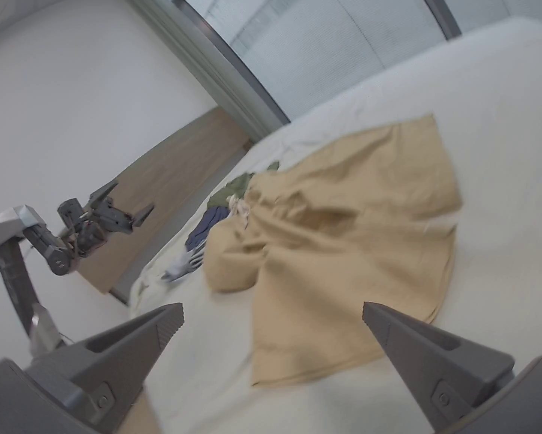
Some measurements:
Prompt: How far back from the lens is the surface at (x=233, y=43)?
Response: 128.4 cm

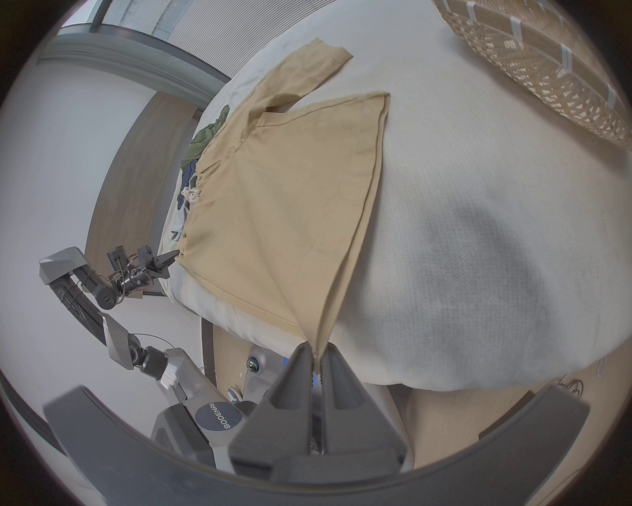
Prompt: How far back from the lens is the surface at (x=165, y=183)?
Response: 83.6 cm

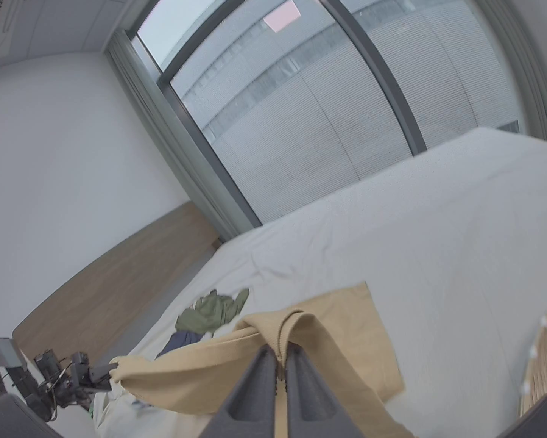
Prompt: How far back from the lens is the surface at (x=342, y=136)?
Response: 130.1 cm

